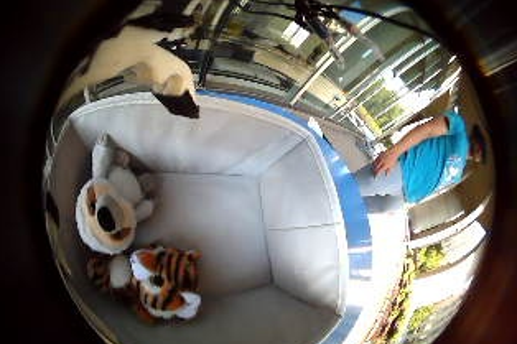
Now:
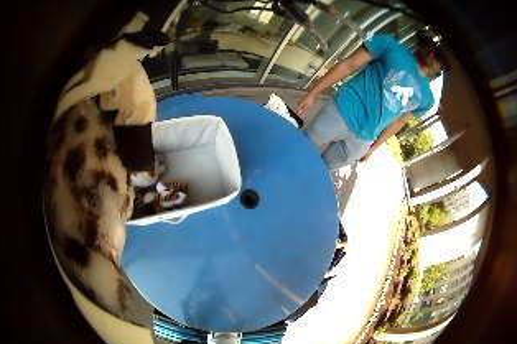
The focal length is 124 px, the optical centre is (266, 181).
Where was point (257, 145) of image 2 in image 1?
hidden
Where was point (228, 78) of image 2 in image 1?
[259, 90]
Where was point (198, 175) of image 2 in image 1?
[221, 234]
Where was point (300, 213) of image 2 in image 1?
hidden
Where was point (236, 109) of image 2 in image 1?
hidden
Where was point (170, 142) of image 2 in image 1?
[173, 152]
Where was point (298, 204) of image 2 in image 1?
hidden
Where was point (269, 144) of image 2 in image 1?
hidden
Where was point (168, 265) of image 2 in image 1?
out of view
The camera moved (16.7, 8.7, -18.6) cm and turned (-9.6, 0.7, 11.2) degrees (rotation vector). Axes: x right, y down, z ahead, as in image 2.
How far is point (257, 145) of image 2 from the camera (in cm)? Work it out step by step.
Match in image 1: hidden, so can't triangulate
Depth by eye ≈ 53.5 cm
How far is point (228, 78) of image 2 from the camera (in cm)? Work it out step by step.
Match in image 1: (259, 90)
Lens distortion: too large to triangulate
Depth by eye ≈ 125.1 cm
